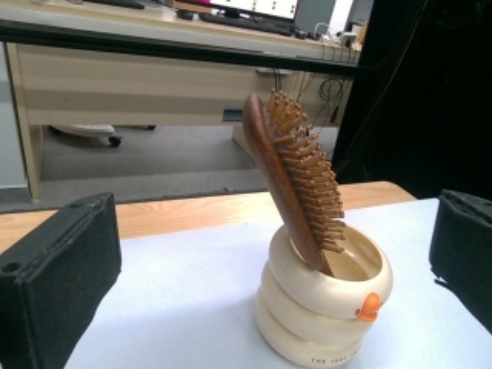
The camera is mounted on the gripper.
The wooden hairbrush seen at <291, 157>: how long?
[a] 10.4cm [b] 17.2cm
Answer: a
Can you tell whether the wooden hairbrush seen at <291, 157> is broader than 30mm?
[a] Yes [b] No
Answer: a
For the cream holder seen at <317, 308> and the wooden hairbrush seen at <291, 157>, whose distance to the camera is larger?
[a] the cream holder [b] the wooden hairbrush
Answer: a
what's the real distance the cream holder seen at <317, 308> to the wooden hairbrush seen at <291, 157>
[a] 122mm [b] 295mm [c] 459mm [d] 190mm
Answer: a
